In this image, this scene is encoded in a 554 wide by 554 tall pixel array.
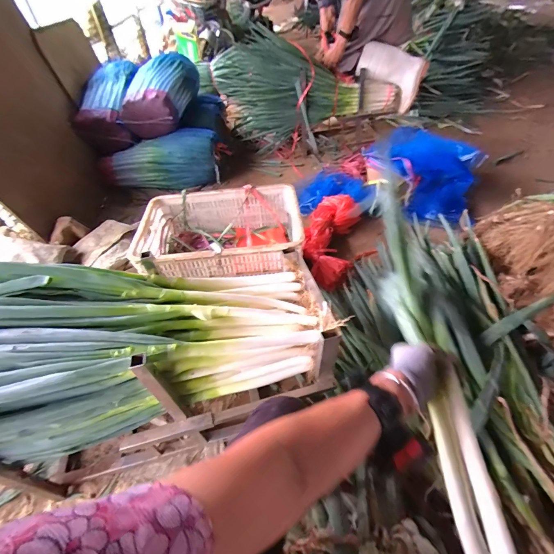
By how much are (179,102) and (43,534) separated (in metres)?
1.729

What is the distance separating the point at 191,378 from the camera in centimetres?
62.7

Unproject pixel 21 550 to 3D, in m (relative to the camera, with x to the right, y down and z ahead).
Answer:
(-0.119, 0.128, 0.144)

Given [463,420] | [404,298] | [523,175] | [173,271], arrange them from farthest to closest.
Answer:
[523,175], [173,271], [404,298], [463,420]

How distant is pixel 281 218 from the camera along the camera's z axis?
118.3 cm

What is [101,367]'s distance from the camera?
0.517 metres

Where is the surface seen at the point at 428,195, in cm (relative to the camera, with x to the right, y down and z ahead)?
(65.0, -34.9, 132.4)

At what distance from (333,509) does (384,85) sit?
6.217 feet

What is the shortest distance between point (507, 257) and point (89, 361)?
1.128 m

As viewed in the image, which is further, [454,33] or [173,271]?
[454,33]

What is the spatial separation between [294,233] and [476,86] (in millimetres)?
2041

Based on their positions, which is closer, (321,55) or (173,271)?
(173,271)

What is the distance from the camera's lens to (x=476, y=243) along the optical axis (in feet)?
3.212

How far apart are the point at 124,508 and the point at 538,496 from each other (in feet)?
2.895

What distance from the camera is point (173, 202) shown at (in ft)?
3.662

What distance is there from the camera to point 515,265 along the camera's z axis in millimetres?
941

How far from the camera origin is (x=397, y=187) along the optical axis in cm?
135.1

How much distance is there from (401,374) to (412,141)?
49.44 inches

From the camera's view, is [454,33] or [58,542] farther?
[454,33]

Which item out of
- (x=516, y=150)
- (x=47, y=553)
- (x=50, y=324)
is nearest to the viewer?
(x=47, y=553)

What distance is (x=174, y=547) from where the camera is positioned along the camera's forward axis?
18.0 cm

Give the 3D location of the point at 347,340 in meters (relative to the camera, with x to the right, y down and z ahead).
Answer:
(0.229, 0.206, 1.004)

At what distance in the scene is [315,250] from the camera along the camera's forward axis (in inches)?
46.70
